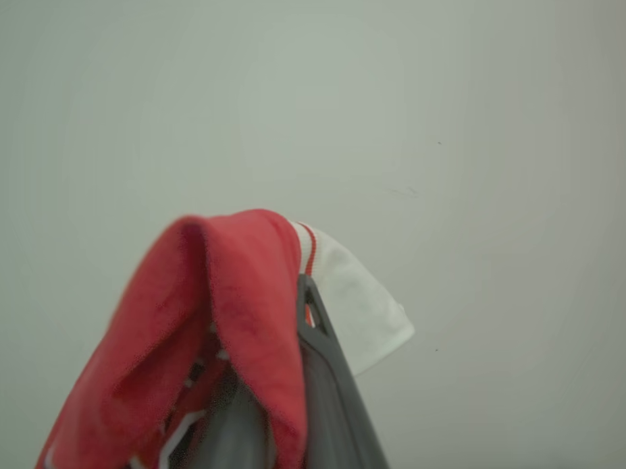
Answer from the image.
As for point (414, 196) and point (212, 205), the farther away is point (414, 196).
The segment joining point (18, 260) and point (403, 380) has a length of 0.667 meters.
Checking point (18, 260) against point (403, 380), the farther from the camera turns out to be point (403, 380).
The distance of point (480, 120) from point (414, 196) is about 0.192 meters.
